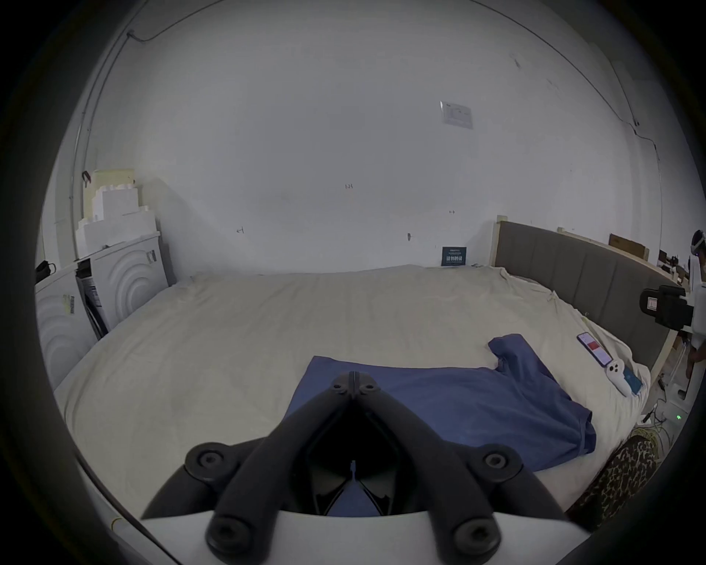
Depth to the spot at pixel (x=379, y=221), please. Use centimetres. Roughly is fine. Leave out the unit. -> 112
What depth does the camera see the spot at pixel (x=177, y=241) at (centimetres)? Roughly is fine. Leave out the unit. -> 106
160 cm: is the spot at pixel (x=231, y=120) farther than that from the camera? -> No.
Find the distance between the spot at pixel (x=474, y=270) and the camera. Use centimetres. Roughly is fine. Leave out the unit. -> 106
